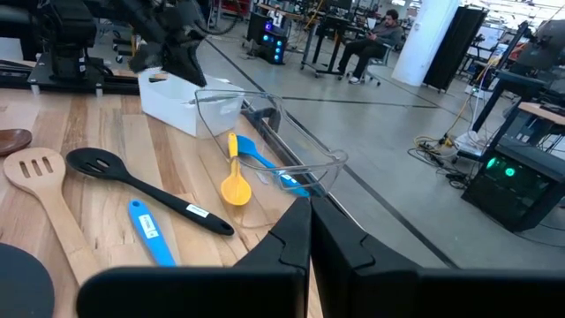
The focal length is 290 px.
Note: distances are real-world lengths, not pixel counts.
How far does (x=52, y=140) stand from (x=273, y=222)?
1.235ft

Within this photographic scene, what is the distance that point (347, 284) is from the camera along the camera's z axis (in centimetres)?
6.0

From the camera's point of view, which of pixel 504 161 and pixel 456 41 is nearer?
pixel 504 161

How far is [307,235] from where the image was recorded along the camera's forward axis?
73 mm

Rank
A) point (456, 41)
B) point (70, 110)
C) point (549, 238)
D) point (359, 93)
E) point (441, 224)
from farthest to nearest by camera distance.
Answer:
point (456, 41) → point (359, 93) → point (549, 238) → point (441, 224) → point (70, 110)

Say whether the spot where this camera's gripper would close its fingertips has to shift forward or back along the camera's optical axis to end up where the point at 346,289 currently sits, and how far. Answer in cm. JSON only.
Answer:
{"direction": "back", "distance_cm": 4.8}

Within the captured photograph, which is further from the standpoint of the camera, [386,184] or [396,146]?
[396,146]

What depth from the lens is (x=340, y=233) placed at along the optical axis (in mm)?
73

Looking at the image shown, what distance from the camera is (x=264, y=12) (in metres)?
4.973

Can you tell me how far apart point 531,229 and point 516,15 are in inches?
161.43

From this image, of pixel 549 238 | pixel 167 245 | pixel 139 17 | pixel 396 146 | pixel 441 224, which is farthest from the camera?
pixel 396 146

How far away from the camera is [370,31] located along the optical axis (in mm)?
4647

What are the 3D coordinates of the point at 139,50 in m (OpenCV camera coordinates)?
(-0.220, -0.169, 0.439)

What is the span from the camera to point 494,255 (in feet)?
6.316

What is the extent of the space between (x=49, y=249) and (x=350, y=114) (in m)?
3.730

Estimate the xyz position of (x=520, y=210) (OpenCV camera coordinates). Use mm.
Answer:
(1837, 388, 2203)

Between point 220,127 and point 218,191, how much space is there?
19.6cm

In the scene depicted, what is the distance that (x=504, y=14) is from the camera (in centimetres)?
474.3

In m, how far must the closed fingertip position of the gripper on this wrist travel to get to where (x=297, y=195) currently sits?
0.377

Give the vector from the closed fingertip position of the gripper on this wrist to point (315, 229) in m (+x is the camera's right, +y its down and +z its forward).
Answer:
(-0.001, 0.002, -0.025)

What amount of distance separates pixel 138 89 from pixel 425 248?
184.7cm

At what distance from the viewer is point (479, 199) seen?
243.4 cm

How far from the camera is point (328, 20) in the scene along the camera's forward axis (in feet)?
15.340

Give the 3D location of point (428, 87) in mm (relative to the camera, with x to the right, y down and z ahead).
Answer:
(3082, -1532, 6041)

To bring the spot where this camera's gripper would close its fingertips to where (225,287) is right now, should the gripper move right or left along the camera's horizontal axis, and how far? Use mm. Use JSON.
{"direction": "left", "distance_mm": 17}

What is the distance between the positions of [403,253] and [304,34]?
492.6 cm

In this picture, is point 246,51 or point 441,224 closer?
point 441,224
